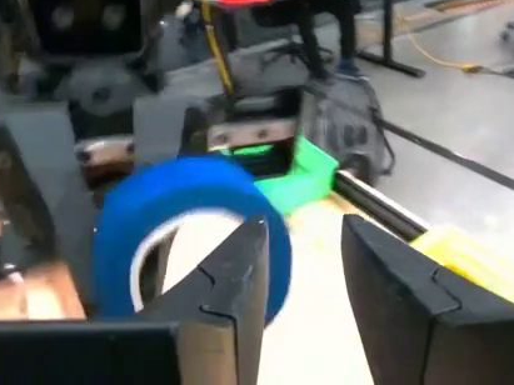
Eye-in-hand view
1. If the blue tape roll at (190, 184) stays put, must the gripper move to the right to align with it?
No
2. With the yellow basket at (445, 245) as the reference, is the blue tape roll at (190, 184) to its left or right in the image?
left
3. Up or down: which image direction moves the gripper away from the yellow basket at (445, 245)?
up
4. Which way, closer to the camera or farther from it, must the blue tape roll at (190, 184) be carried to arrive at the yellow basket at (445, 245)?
farther
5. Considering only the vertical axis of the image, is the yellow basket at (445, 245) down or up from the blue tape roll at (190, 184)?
down
